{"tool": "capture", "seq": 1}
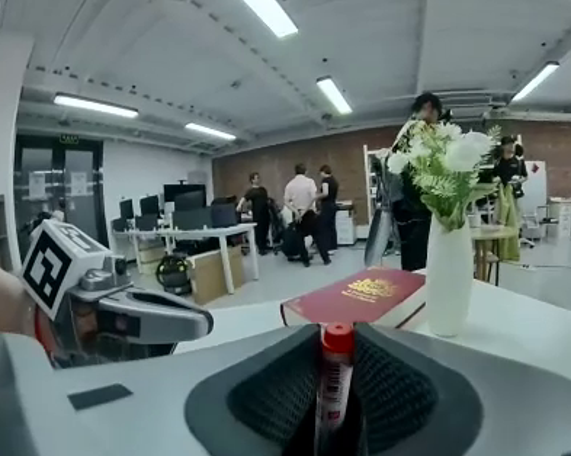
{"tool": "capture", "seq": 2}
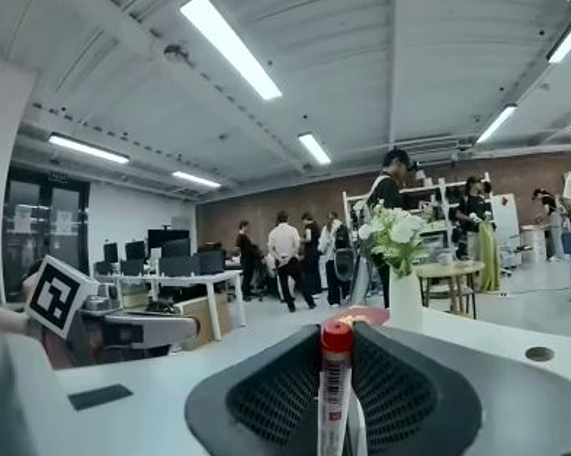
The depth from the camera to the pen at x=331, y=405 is 10 centimeters.
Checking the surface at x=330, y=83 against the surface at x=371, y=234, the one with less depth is the surface at x=371, y=234.
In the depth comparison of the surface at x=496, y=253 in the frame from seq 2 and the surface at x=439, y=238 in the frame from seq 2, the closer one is the surface at x=496, y=253 in the frame from seq 2.
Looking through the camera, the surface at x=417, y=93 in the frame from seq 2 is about 230 centimeters away.
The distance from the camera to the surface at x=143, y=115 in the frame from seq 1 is 366 centimeters.
